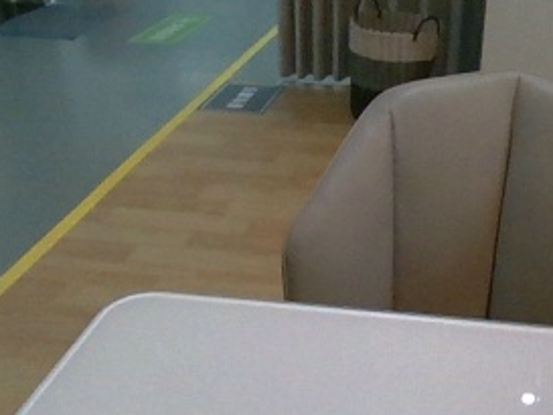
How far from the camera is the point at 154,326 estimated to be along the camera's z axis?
0.809 metres

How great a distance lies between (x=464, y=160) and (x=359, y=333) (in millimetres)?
235

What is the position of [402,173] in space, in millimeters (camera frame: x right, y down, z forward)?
(138, -37, 888)

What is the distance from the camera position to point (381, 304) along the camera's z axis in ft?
3.035

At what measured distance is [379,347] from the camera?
751 mm

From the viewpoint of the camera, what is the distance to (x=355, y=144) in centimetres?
88.7

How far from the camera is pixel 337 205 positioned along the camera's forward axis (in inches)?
34.51

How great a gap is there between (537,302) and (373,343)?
251 mm

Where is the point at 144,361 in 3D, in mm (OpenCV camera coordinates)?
(-119, 142, 752)

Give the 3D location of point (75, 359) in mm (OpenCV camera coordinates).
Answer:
(-182, 141, 762)

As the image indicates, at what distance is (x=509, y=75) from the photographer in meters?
0.871

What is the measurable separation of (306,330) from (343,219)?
0.148 meters

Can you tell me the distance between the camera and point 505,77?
34.24 inches

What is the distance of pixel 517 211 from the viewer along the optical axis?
0.884 meters

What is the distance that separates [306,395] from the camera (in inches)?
26.95
